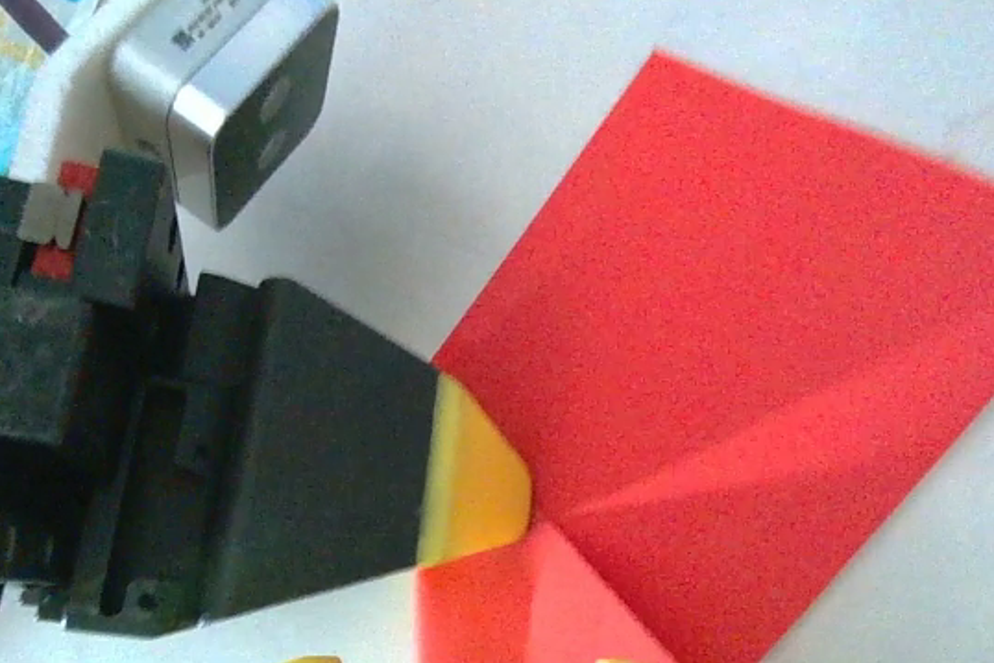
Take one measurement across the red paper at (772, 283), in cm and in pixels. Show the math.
True span ≈ 10.0 cm
Endpoints: (560, 526), (894, 146)
Span in the image = √((894 − 560)² + (526 − 146)²) = 506 px
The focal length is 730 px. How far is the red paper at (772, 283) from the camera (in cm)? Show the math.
Depth = focal length × true span / span in the image = 730 × 10.0 / 506 = 14.4 cm
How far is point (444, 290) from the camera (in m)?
0.182
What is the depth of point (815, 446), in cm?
13.8
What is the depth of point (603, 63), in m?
0.172
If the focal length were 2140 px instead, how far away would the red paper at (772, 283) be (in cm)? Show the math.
Depth = focal length × true span / span in the image = 2140 × 10.0 / 506 = 42.3 cm
